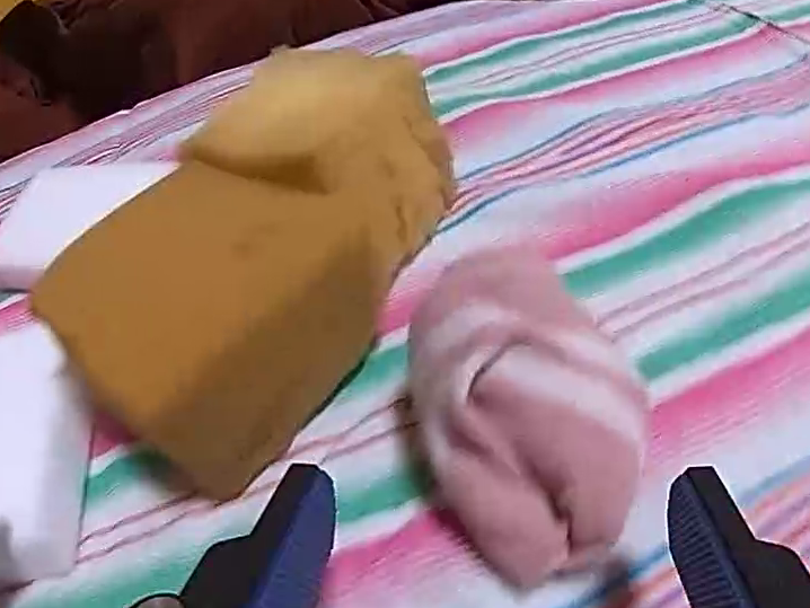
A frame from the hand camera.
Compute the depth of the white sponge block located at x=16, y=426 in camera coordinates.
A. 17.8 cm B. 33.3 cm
A
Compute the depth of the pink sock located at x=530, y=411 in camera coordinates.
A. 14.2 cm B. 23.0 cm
A
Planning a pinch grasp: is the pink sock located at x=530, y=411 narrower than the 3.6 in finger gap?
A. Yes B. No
A
